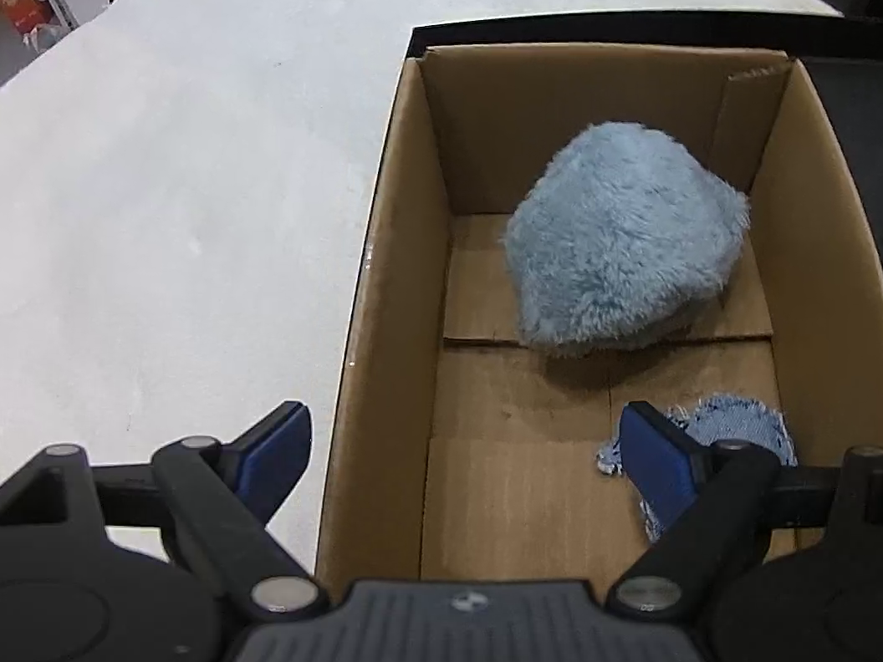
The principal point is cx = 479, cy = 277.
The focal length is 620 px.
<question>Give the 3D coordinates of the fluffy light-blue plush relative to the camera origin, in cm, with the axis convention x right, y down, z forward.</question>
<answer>(4.8, -0.7, 18.7)</answer>
